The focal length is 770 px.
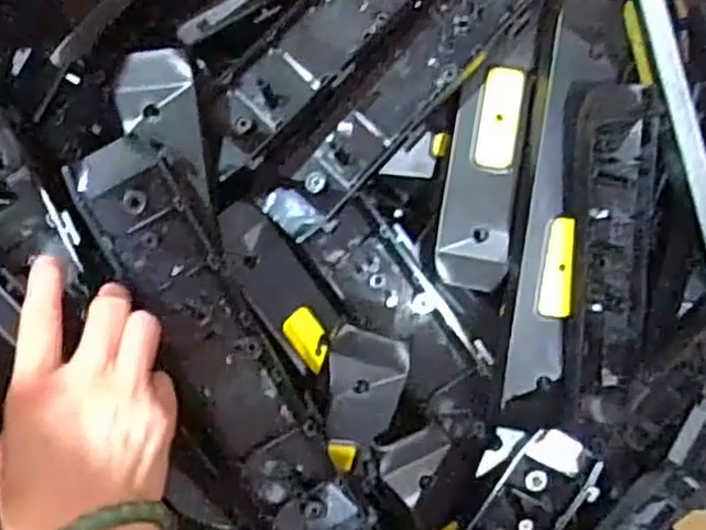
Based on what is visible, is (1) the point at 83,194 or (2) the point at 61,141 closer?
(1) the point at 83,194

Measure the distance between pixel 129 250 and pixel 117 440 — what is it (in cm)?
11.5

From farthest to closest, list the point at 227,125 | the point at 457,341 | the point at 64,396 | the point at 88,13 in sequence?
the point at 457,341
the point at 227,125
the point at 88,13
the point at 64,396

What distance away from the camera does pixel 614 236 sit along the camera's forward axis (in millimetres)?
490

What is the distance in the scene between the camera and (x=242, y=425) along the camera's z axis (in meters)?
0.445

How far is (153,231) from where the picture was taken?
42.9 centimetres

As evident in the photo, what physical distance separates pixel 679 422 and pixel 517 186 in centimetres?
20.0

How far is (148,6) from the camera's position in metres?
0.437

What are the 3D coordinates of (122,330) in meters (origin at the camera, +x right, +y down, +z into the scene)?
(-0.114, 0.032, 0.378)

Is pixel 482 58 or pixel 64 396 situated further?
pixel 482 58

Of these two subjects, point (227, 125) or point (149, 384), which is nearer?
point (149, 384)

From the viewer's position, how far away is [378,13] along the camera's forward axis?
1.511 ft

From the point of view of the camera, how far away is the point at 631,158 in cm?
47.6

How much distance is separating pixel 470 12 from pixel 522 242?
147 millimetres

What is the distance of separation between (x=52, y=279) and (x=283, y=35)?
19.9 centimetres

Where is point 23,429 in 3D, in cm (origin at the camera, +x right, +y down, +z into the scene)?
(-15.0, 7.5, 34.8)

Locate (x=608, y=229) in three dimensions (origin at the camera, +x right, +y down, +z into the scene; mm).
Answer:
(160, -22, 488)

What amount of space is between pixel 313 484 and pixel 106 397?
0.518 ft

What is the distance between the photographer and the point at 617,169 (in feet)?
1.571

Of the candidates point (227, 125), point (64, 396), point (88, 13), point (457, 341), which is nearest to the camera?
point (64, 396)

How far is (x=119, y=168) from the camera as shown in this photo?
42.0 cm

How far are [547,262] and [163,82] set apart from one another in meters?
0.258

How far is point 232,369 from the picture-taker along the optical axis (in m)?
0.443
